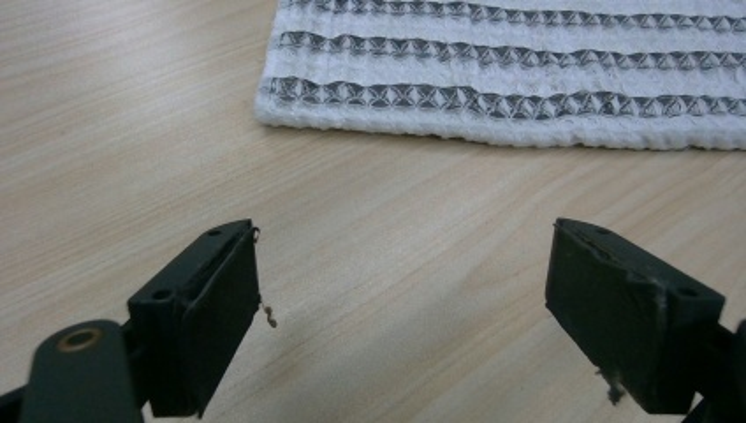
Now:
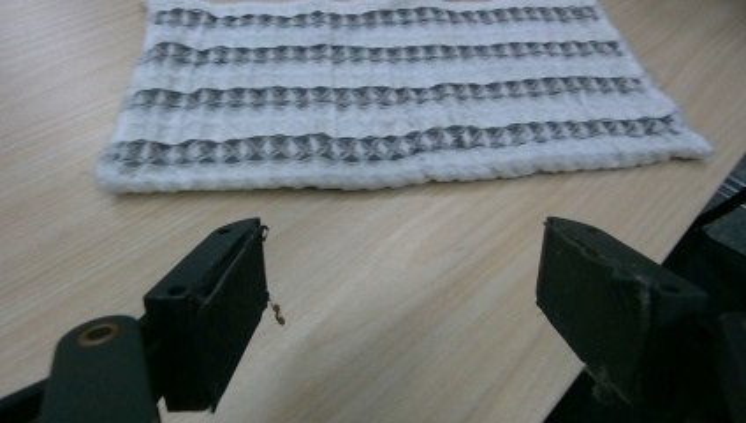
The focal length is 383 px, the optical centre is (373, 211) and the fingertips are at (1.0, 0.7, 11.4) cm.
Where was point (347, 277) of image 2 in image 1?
[498, 227]
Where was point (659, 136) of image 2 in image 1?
out of view
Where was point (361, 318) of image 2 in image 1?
[516, 266]
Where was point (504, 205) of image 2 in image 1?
[651, 176]
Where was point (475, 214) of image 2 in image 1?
[622, 182]
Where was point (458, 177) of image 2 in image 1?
[606, 142]
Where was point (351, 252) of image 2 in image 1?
[500, 204]
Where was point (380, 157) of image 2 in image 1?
[526, 116]
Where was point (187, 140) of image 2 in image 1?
[334, 81]
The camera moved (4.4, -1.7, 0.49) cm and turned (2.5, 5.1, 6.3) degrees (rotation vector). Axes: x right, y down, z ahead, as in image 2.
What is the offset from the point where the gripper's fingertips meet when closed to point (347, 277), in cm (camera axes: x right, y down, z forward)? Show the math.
In image 1: (498, 227)
Lens distortion: small
Corrected for the turn = (498, 227) rotated by (-2.5, -5.1, -6.3) degrees = (463, 231)
Disparity in x = 463 - 347 = 116 px
Pixels from centre = 463 - 373 = 90 px
Depth = (focal length * move right - pixels from centre * move ahead) / disparity = (383 * 4.4 - 90 * 0.49) / 116 = (1685.2 - 44.1) / 116 = 1641.1 / 116 = 14.1 cm
Right of the camera = (x - centre x) * depth / focal length = (347 - 373) * 14.1 / 383 = -1.0 cm
Down from the camera = (y - centre y) * depth / focal length = (277 - 211) * 14.1 / 383 = 2.4 cm
Offset = (right, down, depth) - fingertips = (-1.0, 2.4, 14.1) - (1.0, 0.7, 11.4) = (-2.0, 1.7, 2.7) cm
Would closing now pinch that exact spot? no
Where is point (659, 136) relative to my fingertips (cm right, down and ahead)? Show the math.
In image 1: out of view, so can't triangulate
Depth ≈ 18.4 cm
Right of the camera ≈ 13.9 cm
Down from the camera ≈ -3.7 cm
Offset = (right, down, depth) - fingertips = (13.9, -3.7, 18.4) - (1.0, 0.7, 11.4) = (12.9, -4.4, 7.0) cm
Would closing now pinch that exact spot? no
